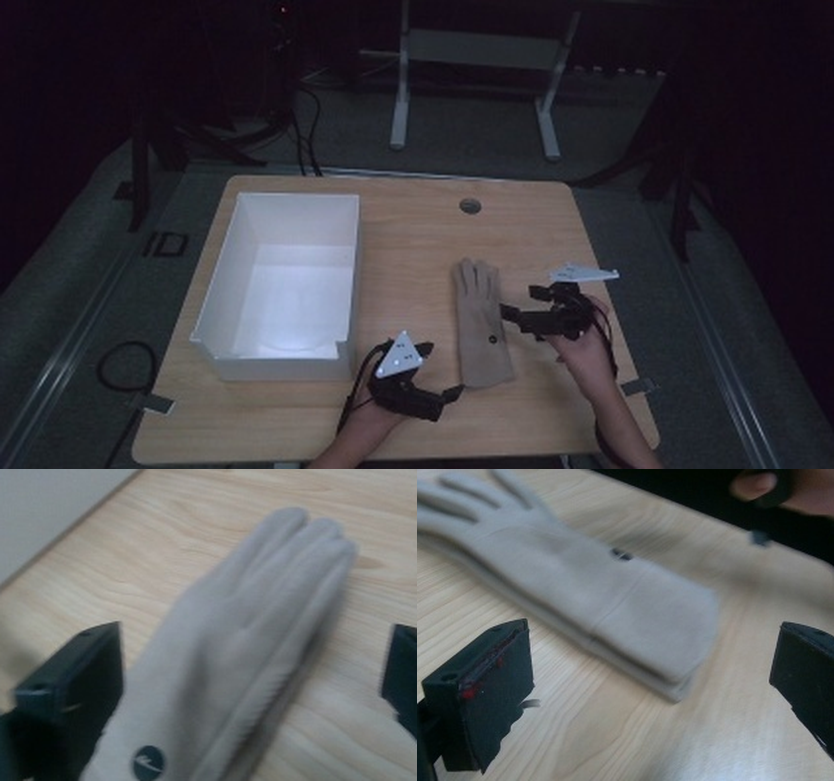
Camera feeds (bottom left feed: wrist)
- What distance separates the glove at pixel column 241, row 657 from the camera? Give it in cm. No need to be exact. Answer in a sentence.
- The glove at pixel column 241, row 657 appears at a camera distance of 18 centimetres.
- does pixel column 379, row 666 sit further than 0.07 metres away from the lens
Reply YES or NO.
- YES
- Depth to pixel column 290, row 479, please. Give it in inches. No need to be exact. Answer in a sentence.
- From the viewpoint of this photo, pixel column 290, row 479 is 11 inches away.
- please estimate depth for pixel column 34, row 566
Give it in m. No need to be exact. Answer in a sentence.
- The distance between the lens and pixel column 34, row 566 is 0.30 metres.
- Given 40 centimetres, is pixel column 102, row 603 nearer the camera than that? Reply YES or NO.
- YES
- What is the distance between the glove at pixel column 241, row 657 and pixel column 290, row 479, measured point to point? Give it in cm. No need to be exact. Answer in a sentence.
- The direct distance between the glove at pixel column 241, row 657 and pixel column 290, row 479 works out to 19 centimetres.
